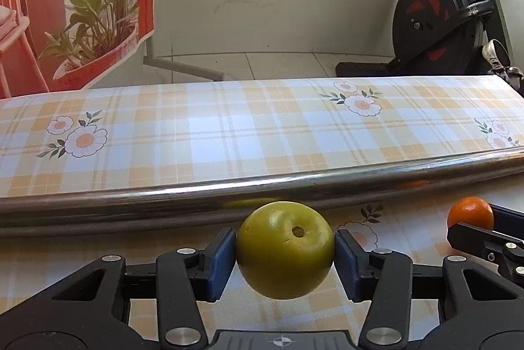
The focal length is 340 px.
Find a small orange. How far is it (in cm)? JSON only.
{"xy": [470, 211], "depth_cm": 20.8}
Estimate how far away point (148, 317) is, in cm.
16.3
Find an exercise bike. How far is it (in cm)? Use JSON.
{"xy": [449, 25], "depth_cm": 96.6}
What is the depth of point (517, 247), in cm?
16.1
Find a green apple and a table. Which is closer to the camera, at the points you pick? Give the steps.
Green apple: at (285, 248), depth ≈ 12.9 cm
Table: at (198, 130), depth ≈ 28.3 cm
Comparison: 12.9 < 28.3
Closer to the camera: green apple
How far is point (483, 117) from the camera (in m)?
0.37
